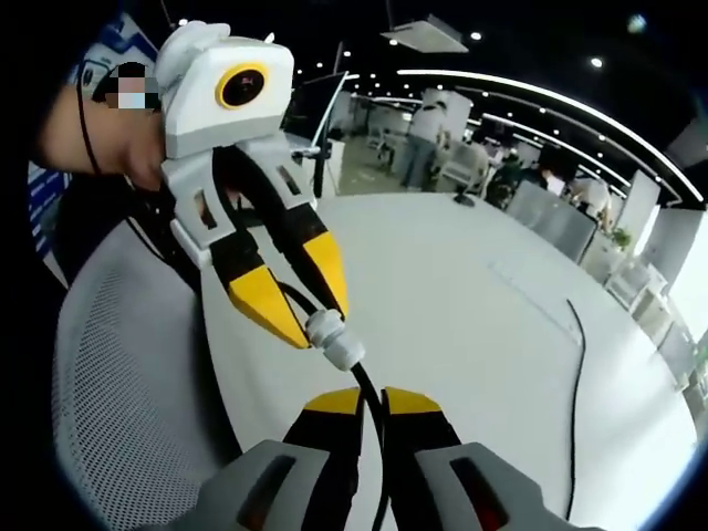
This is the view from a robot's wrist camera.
[request] Could you check which is nearer to the camera, pixel <492, 156> or the gland at <335, 336>?
[reply] the gland at <335, 336>
[request] Could you check which is nearer to the camera, pixel <412, 151> or pixel <562, 253>?
[reply] pixel <562, 253>
[request] Could you check which is nearer to the camera, pixel <443, 197> or pixel <403, 99>?
[reply] pixel <443, 197>
[request] Could you check which is nearer to the camera, pixel <470, 118> or pixel <206, 425>?
[reply] pixel <206, 425>
[request] Between pixel <412, 151> and the gland at <335, 336>, what's the distance in cm?
[reply] around 362cm
